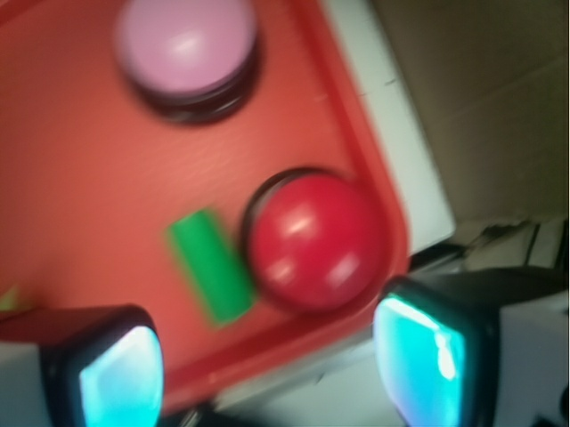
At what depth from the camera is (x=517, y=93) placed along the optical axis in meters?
0.127

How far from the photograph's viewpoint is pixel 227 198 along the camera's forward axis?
18.6 centimetres

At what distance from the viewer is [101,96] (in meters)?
0.179

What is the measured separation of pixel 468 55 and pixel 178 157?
17.3 centimetres

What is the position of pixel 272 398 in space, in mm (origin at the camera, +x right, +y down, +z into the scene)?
(1, 118, 188)

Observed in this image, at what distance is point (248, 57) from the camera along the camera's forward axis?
16.5 cm

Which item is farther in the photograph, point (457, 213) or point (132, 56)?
point (457, 213)

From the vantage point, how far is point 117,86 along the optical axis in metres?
0.180

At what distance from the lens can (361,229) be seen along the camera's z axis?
0.506 ft

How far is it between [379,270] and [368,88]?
0.401 ft

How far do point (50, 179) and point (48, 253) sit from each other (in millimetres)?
47

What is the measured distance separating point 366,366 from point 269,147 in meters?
0.160

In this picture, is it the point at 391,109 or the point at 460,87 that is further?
the point at 391,109

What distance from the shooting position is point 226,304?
15.5 centimetres

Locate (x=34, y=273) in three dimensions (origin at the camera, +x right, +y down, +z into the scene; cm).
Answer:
(-14.8, 3.5, 17.3)

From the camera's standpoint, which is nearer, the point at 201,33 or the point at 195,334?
the point at 201,33

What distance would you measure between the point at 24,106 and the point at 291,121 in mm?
173

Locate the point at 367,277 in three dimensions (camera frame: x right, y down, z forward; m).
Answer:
(0.052, 0.032, 0.156)

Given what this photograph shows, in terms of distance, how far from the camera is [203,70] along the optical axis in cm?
15.5

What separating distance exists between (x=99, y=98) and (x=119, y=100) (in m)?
0.013

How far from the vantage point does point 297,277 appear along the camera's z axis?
15.0 cm
